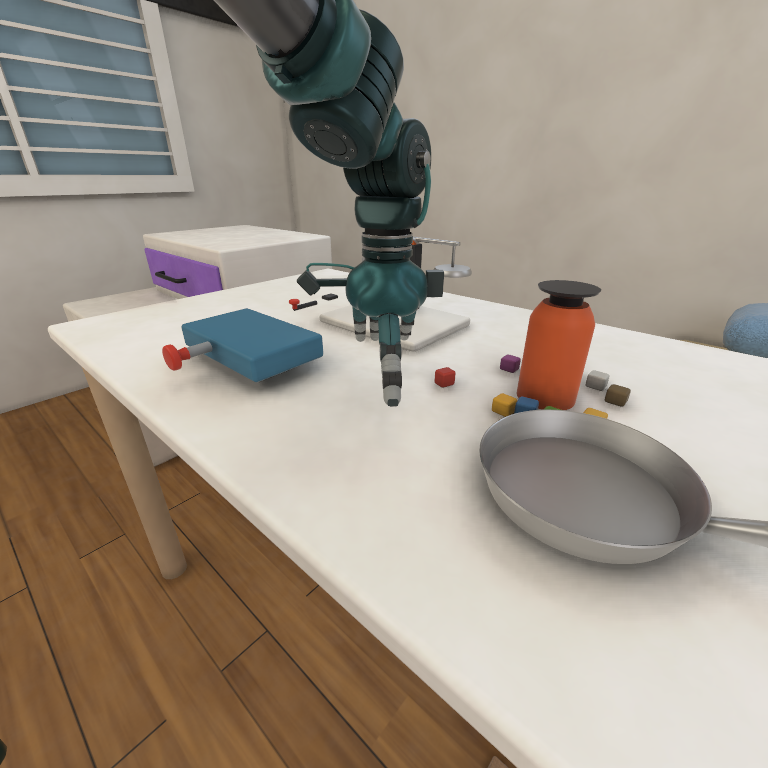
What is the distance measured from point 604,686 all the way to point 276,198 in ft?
10.01

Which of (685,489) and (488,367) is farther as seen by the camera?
(488,367)

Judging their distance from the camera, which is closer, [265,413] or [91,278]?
[265,413]

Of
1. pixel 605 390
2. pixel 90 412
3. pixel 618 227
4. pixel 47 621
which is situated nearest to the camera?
pixel 605 390

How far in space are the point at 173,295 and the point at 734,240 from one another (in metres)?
2.11

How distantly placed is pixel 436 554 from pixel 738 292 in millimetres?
1735

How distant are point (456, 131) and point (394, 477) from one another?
2024mm

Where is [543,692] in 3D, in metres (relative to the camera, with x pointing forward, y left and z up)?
(0.246, -0.098, -0.190)

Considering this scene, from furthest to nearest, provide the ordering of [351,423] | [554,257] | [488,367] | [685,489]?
[554,257] → [488,367] → [351,423] → [685,489]

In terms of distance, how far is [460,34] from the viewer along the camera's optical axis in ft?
5.78

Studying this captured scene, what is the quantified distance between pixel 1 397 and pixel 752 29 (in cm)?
333.4

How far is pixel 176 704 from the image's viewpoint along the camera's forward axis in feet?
2.97

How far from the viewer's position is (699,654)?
0.27m

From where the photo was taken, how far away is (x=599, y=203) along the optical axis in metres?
1.64

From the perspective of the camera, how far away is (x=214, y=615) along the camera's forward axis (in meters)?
1.09

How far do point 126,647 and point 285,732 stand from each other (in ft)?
1.56

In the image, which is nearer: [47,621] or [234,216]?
[47,621]

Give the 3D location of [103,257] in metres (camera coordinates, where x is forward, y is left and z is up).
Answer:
(2.130, 1.496, 0.675)

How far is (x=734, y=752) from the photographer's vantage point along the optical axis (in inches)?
8.69

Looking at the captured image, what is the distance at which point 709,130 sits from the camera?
4.446 ft

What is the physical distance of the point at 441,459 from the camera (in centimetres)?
44.8

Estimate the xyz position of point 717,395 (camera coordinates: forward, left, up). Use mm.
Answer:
(579, -484, -17)

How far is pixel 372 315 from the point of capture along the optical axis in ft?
1.53
